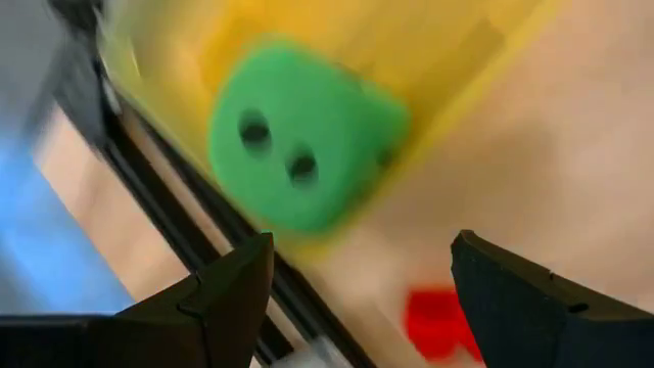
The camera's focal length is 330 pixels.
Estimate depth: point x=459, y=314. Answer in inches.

7.5in.

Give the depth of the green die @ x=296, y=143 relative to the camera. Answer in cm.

16.0cm.

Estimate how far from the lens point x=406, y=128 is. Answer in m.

0.205m.

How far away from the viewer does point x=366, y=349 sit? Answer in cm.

25.0cm.

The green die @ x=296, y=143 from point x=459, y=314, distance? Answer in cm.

13.5cm.

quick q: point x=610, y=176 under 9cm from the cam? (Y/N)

N.

